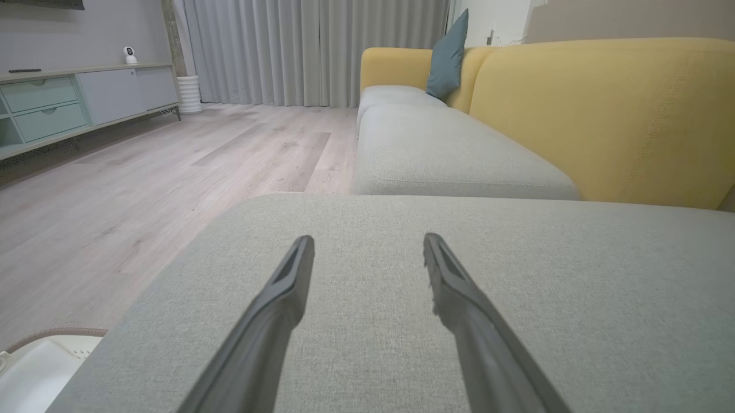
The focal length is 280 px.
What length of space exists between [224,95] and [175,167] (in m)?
2.468

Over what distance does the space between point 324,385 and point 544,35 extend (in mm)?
1870

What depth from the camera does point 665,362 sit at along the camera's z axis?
8.66 inches

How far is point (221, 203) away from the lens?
1.234m

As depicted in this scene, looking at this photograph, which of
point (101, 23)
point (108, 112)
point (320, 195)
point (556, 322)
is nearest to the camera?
point (556, 322)

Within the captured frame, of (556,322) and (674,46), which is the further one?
(674,46)

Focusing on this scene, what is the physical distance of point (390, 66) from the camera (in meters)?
2.569

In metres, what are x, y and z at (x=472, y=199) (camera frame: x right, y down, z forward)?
(0.186, -0.034, 0.495)

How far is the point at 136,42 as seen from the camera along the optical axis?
2397 mm

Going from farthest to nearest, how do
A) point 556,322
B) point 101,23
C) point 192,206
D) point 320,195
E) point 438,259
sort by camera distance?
point 101,23, point 192,206, point 320,195, point 556,322, point 438,259

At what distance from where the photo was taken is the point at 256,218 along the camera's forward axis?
425 mm

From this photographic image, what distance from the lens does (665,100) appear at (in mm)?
539

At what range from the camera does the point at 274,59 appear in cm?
335.4

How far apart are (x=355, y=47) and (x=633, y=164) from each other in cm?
339.5

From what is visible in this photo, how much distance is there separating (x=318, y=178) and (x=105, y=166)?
1.259 m

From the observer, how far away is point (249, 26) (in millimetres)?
3180

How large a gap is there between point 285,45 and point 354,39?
82.3 cm

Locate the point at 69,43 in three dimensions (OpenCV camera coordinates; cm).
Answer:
(-208.8, -123.2, 181.8)

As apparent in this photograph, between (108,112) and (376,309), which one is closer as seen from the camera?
(376,309)

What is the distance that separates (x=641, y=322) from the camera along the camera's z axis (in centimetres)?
25.2

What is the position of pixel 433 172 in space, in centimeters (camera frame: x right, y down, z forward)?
(15.9, -11.1, 68.1)

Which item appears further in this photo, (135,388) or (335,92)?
(335,92)

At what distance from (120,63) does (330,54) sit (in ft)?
6.789
